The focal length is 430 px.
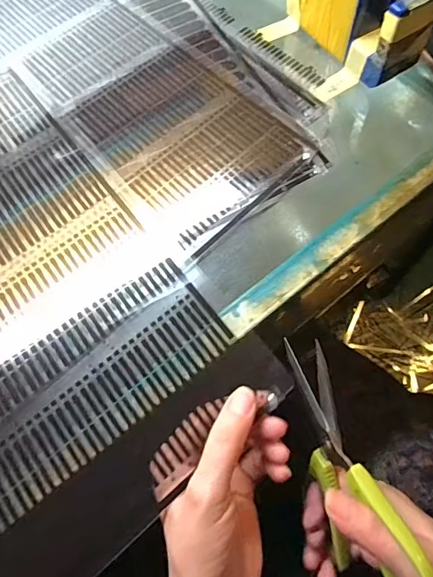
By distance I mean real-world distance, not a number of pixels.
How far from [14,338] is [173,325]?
0.340 feet

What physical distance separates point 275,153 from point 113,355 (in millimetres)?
192

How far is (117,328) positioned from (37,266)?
3.07 inches

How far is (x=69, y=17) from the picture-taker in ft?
1.342

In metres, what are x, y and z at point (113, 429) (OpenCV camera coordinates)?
(-0.061, 0.082, 0.284)

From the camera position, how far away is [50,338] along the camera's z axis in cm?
29.8

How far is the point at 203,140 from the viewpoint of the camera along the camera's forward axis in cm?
34.4

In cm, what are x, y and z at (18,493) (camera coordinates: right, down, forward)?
(-11.1, 11.3, 27.6)

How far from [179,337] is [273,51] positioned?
274mm

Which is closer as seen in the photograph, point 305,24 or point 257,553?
point 257,553

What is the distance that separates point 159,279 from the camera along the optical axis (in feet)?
1.009

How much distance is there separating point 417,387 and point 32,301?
975mm

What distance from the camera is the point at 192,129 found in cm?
34.9

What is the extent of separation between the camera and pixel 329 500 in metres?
0.257

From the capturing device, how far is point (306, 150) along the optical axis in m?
0.330

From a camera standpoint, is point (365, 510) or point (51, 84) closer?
point (365, 510)

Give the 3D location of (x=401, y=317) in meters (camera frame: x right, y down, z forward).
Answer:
(0.459, 0.065, 1.066)

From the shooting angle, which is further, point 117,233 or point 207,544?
point 117,233

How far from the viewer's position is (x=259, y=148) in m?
0.338

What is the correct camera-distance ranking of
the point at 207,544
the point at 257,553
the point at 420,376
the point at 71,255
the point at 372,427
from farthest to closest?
the point at 420,376 → the point at 372,427 → the point at 71,255 → the point at 257,553 → the point at 207,544

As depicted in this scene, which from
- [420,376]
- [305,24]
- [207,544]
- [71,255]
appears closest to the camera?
[207,544]

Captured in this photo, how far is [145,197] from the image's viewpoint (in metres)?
0.331

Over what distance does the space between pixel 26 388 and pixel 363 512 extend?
212 millimetres
